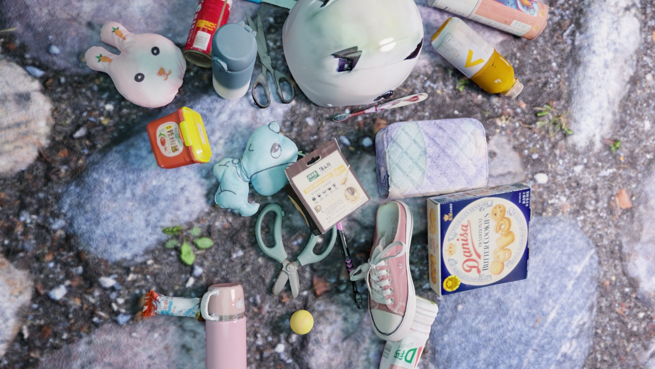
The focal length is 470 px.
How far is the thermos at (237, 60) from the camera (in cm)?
71.5
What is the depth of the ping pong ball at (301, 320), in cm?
80.6
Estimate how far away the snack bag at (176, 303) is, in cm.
77.8
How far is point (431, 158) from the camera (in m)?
0.81
